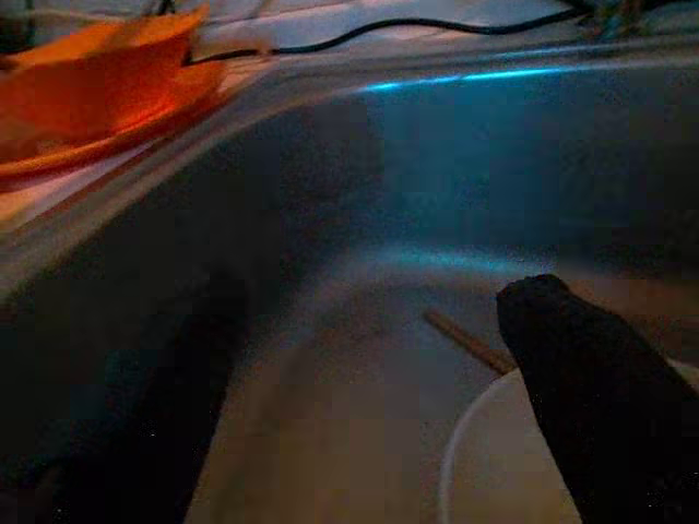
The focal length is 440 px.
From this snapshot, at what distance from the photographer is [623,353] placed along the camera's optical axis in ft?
0.227

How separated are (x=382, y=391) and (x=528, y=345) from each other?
21.3 centimetres

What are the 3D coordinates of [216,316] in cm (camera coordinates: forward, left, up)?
(8.4, 2.5, -1.1)

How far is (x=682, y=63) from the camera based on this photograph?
8.86 inches

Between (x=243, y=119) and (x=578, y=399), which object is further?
(x=243, y=119)

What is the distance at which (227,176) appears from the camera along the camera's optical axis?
270 millimetres

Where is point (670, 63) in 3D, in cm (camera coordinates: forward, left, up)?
(22.7, -16.7, 9.9)

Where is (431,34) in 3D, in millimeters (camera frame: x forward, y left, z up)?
(351, -68, 177)

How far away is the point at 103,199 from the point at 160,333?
18.0 cm

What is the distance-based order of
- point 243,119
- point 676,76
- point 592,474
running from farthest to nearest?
1. point 243,119
2. point 676,76
3. point 592,474

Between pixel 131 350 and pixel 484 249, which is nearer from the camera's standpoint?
pixel 131 350

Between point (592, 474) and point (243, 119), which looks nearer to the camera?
point (592, 474)

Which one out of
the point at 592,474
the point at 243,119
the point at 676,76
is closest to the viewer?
the point at 592,474

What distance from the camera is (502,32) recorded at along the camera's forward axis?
331 millimetres

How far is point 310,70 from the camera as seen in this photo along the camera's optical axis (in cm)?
33.8

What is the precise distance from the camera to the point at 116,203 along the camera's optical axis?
214 mm

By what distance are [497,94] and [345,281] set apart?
169 mm

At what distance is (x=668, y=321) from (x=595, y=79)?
157mm

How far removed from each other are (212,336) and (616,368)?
67 mm

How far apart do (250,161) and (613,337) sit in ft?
0.808

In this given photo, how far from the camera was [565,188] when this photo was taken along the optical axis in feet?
0.906

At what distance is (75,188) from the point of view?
251 millimetres

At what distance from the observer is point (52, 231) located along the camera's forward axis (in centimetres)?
20.3
